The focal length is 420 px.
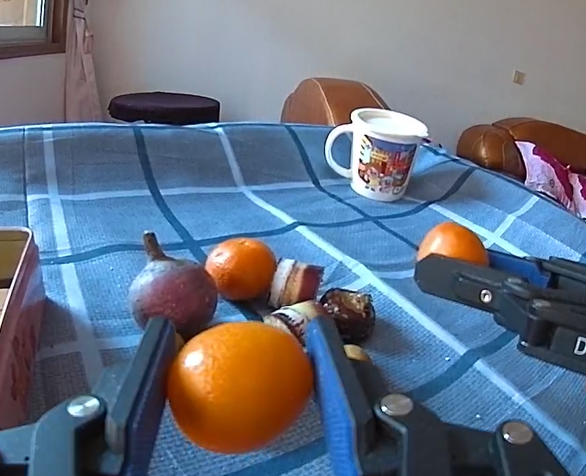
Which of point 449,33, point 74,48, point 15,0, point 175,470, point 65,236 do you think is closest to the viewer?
point 175,470

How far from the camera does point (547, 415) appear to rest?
0.201 meters

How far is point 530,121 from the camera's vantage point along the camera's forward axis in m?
2.365

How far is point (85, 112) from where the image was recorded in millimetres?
2113

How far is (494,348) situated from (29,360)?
28.3 centimetres

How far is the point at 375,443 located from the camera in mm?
75

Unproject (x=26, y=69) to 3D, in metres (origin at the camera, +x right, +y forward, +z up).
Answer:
(-1.270, 1.581, 0.821)

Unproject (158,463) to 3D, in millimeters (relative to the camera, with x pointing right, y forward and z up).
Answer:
(-54, 151, -97)

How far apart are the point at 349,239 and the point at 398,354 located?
163 mm

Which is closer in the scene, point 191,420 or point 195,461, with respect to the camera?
point 191,420

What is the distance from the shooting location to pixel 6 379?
13.1 centimetres

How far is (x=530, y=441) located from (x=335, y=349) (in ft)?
0.177

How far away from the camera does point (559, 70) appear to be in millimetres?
2458

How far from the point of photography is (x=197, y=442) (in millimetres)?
95

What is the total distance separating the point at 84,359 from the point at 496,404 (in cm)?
23.5

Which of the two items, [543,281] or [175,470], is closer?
[175,470]

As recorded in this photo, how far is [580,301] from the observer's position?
0.128m

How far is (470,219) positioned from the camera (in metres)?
0.460

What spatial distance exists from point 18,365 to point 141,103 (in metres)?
2.017

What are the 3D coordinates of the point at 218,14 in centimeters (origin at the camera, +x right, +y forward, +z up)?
(-41.6, 219.6, 133.9)

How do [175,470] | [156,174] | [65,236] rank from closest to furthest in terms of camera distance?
[175,470] → [65,236] → [156,174]

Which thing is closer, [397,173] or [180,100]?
[397,173]

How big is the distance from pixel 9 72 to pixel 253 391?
6.576ft
